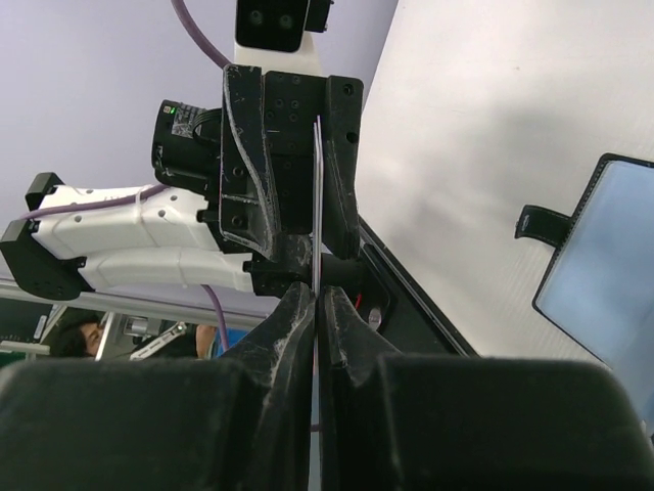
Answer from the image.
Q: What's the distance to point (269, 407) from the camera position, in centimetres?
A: About 4.8 cm.
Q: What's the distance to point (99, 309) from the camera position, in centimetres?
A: About 67.5 cm.
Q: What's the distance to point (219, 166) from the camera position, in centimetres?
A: About 32.3 cm.
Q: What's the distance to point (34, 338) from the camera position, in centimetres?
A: About 84.4 cm.
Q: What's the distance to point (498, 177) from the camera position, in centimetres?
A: About 31.9 cm.
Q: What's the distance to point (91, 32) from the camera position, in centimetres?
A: About 59.4 cm.
